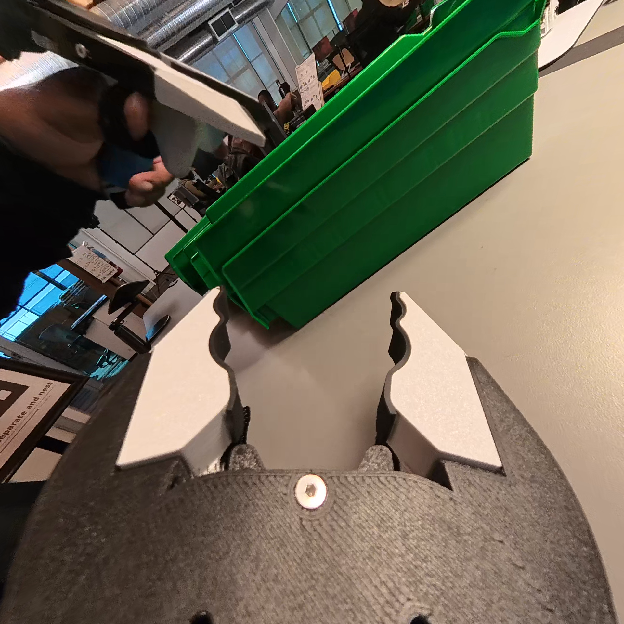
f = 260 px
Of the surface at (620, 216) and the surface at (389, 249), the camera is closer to the surface at (620, 216).
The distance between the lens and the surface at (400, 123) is 18.2 cm.
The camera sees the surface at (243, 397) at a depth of 25.4 cm.
